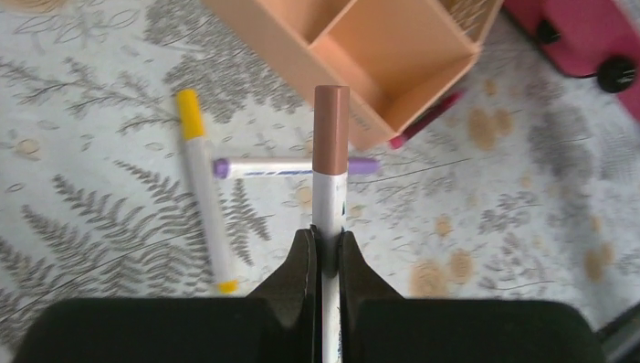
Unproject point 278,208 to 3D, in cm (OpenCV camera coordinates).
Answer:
(-2.7, 1.7, 26.0)

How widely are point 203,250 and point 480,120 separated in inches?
11.66

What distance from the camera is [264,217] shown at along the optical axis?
0.254 m

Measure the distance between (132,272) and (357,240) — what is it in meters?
0.147

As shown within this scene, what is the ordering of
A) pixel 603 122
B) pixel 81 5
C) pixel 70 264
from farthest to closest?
pixel 603 122
pixel 81 5
pixel 70 264

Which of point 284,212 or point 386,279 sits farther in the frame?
point 386,279

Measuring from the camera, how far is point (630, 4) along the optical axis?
32.5cm

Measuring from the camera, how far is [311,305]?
0.077 m

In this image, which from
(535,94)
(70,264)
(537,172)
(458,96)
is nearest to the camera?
(70,264)

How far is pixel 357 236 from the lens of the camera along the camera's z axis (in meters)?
0.286

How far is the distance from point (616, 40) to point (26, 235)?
0.414 meters

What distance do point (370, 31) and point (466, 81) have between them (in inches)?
5.95

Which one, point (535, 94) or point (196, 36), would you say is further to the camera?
point (535, 94)

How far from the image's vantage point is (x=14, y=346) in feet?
0.596

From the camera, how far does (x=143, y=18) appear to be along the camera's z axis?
244 mm

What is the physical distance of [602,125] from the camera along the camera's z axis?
52.0 centimetres

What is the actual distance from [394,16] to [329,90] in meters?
0.164

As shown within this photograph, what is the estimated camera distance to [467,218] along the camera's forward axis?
348 millimetres

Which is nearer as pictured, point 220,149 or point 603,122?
point 220,149

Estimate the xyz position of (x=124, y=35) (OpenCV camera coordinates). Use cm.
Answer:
(-11.5, -8.6, 23.6)

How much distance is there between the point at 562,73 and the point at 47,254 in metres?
0.569

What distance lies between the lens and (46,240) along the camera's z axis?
0.643ft

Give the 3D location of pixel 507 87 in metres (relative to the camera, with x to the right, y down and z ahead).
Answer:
(0.207, -0.104, 0.424)
